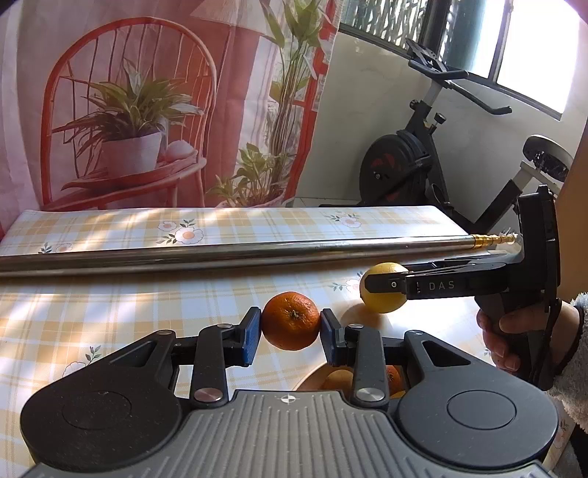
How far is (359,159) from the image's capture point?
1509 millimetres

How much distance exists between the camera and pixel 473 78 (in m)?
1.006

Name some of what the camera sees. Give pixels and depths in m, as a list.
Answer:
- checked tablecloth [110, 313]: 0.223 m
- long metal pole [235, 254]: 0.299 m
- small orange [291, 316]: 0.133 m
- wooden bowl [312, 381]: 0.194 m
- yellow lemon [382, 305]: 0.270 m
- exercise bike [404, 166]: 1.144 m

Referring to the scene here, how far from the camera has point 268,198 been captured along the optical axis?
96.0cm

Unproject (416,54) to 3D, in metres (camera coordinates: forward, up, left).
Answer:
(0.865, 0.836, -0.551)

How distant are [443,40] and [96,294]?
1991 mm

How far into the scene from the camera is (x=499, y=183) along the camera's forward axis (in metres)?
0.950

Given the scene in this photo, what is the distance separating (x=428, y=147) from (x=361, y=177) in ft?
1.548

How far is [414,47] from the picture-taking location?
89.1 centimetres

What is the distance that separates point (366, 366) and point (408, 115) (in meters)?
1.689

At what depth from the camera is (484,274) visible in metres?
0.170

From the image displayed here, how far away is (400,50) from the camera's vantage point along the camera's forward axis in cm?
120.2

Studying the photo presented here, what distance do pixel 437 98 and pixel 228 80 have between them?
116.5cm

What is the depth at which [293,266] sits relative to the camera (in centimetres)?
33.6

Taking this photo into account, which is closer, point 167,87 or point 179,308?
point 179,308

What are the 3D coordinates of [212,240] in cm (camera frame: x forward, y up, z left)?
(35.0, 1.1, 9.8)

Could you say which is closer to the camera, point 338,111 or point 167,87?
point 167,87

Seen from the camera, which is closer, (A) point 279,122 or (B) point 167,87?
(B) point 167,87
